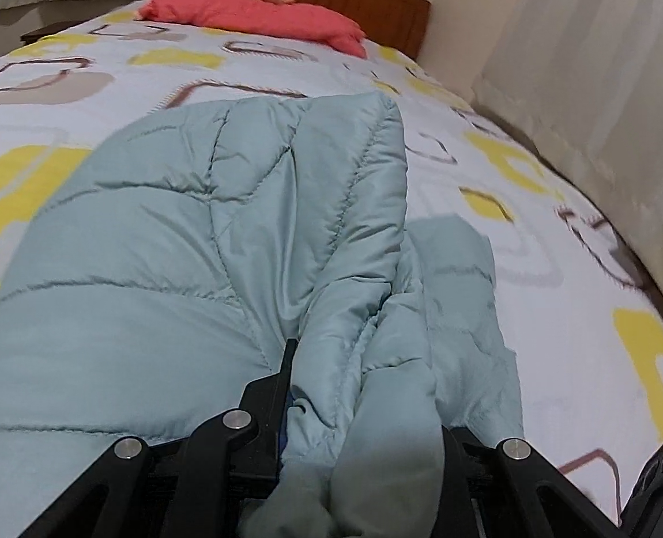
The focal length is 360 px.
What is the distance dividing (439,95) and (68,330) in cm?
119.5

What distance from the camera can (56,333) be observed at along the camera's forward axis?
0.352ft

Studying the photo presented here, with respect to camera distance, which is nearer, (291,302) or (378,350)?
(378,350)

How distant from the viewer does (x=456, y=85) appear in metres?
1.220

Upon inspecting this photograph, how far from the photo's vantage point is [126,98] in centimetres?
37.9

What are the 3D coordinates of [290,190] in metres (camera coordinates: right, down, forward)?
(-0.019, -0.036, 0.160)

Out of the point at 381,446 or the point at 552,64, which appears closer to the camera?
the point at 381,446

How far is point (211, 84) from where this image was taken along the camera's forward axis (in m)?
0.488

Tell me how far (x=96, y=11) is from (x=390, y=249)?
6.699ft

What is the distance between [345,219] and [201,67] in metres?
0.594

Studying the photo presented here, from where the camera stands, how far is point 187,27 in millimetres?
917

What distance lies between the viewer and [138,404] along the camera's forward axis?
0.357 ft

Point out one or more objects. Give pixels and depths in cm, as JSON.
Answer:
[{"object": "quilted jacket", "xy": [209, 262], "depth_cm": 15.7}]

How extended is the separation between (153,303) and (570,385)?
32.5 centimetres

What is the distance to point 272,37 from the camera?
3.374ft

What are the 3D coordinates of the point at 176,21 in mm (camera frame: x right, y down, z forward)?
(-549, -883, 945)

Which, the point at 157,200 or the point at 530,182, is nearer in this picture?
the point at 157,200

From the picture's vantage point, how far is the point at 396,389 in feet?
0.263
